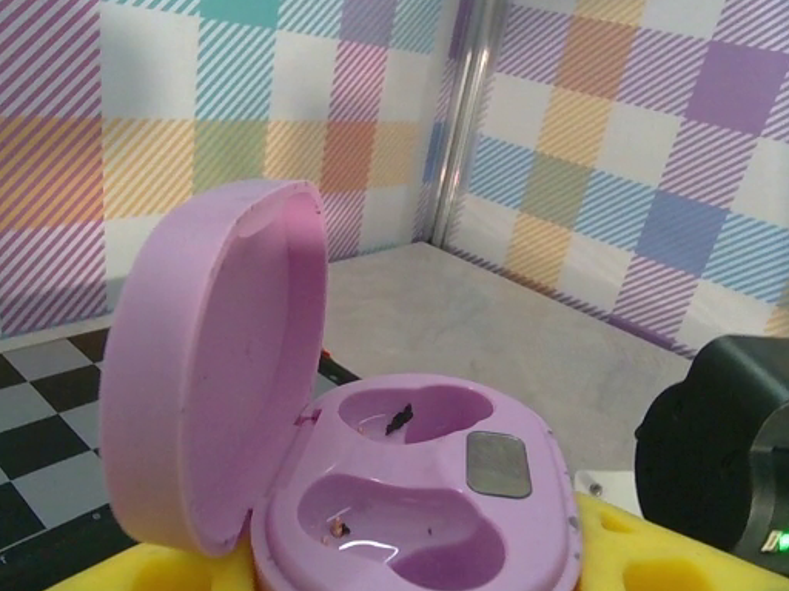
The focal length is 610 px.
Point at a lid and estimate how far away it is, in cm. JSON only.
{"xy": [214, 343], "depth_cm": 7.3}
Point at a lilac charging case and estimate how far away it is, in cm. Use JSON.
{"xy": [416, 548], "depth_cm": 7.1}
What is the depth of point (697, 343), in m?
0.769
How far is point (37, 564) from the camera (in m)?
0.263
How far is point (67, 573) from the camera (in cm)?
27.3
